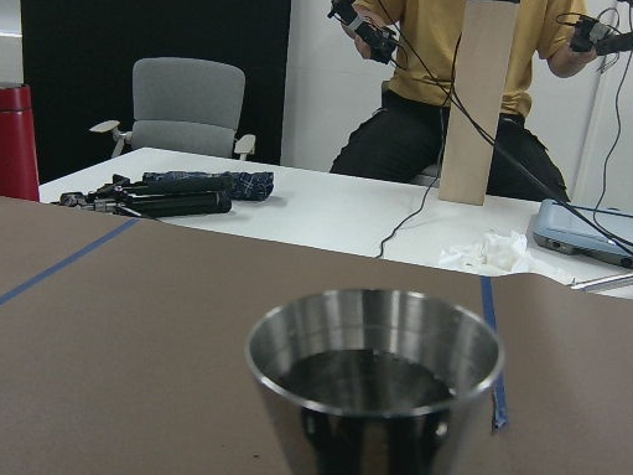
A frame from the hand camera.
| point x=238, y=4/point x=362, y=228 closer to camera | point x=362, y=228 |
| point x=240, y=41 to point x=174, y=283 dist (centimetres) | 196.3 |
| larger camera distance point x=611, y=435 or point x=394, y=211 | point x=394, y=211 |
